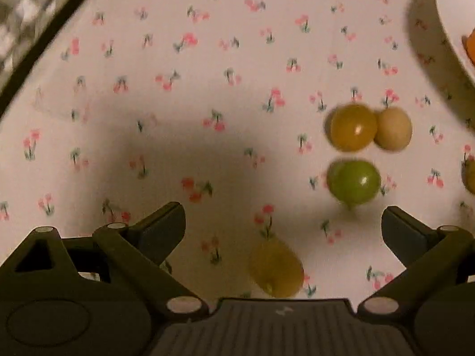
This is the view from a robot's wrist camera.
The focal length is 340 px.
Q: How wide does the hand have to open to take the green fruit seen at (354, 181) (millimeters)? Tell me briefly.
A: The green fruit seen at (354, 181) is roughly 31 millimeters across.
Q: Quick one: depth of the cherry-print cloth seen at (195, 82) (millimeters)? Tell me briefly.
A: The z-distance from the camera to the cherry-print cloth seen at (195, 82) is 212 millimeters.
Q: Tell me the distance from the viewpoint to the white ridged plate seen at (468, 1). Use millimeters. Tell me briefly.
A: The distance between the lens and the white ridged plate seen at (468, 1) is 282 millimeters.
